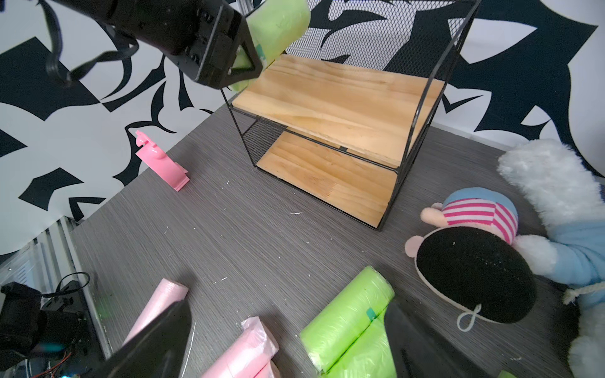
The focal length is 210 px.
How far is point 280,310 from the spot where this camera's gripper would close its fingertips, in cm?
27.5

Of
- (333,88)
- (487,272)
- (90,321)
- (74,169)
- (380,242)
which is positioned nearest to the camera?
(487,272)

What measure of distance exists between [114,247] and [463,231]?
2.138 feet

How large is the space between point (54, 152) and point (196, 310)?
1.626 ft

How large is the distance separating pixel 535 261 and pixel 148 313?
1.766 feet

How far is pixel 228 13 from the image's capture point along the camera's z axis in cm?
17.8

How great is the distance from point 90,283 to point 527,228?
801 millimetres

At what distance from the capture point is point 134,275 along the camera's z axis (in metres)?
0.43

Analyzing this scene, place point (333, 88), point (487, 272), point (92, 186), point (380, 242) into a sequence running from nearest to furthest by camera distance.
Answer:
1. point (487, 272)
2. point (333, 88)
3. point (380, 242)
4. point (92, 186)

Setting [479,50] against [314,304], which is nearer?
[314,304]

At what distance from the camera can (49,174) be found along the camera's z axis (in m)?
0.51

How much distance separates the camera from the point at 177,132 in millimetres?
677

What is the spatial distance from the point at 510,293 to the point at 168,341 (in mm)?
311

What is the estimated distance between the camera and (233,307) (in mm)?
355

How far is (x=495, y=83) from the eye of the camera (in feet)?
1.25

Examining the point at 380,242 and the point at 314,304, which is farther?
the point at 380,242

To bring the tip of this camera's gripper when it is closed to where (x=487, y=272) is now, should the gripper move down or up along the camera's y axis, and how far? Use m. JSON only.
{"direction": "down", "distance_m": 0.031}

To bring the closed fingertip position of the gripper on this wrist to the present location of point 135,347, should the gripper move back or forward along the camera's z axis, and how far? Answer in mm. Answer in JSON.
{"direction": "back", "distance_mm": 29}

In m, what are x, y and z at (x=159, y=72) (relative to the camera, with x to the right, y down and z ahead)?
(-0.354, -0.298, 0.571)

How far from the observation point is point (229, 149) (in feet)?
1.86

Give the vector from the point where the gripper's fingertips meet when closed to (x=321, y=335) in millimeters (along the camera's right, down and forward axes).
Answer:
(39, 123, 177)

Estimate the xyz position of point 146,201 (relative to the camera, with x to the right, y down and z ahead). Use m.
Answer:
(-0.360, 0.025, 0.530)

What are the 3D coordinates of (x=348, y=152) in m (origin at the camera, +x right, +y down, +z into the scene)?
(0.073, -0.045, 0.271)

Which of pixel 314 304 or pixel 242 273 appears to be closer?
pixel 314 304

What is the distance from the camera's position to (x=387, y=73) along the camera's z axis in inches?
12.53

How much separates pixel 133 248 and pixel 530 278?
2.119ft

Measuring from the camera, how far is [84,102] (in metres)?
0.49
